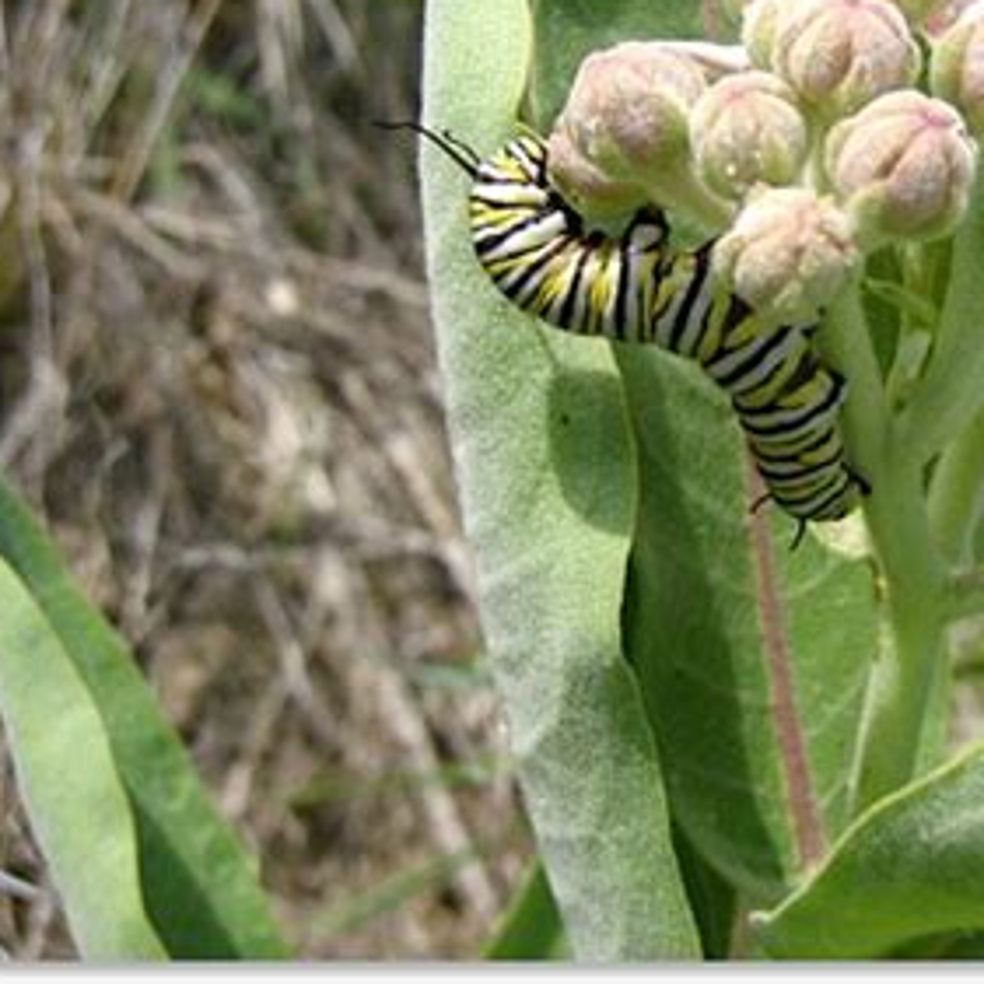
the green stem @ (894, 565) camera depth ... 25.4 cm
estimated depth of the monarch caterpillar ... 24.3 cm
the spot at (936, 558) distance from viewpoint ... 25.4 cm
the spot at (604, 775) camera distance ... 25.9 cm
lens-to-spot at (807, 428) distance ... 24.2 cm
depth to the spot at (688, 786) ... 27.5 cm
